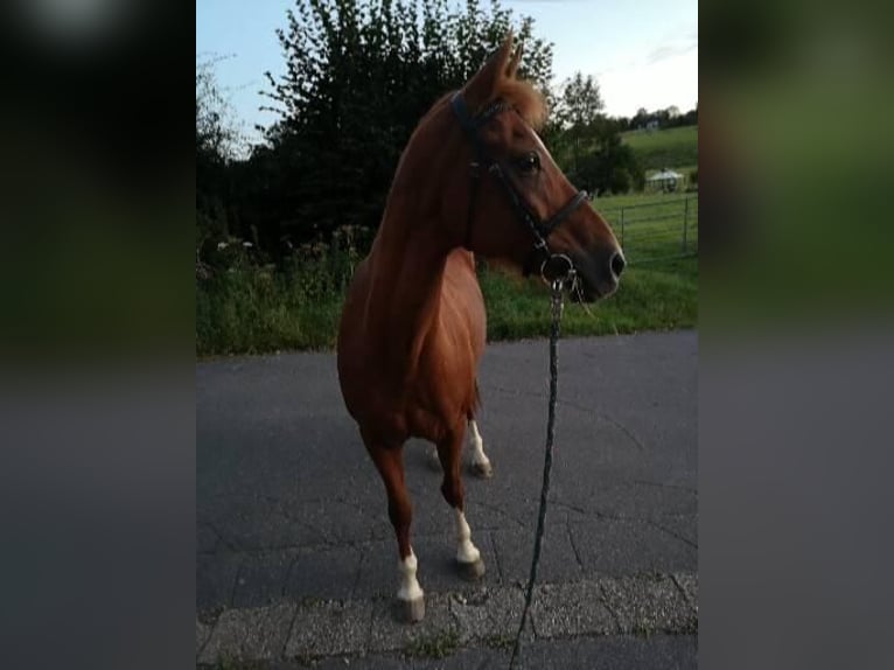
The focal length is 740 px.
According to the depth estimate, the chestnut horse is 246 cm from the camera.
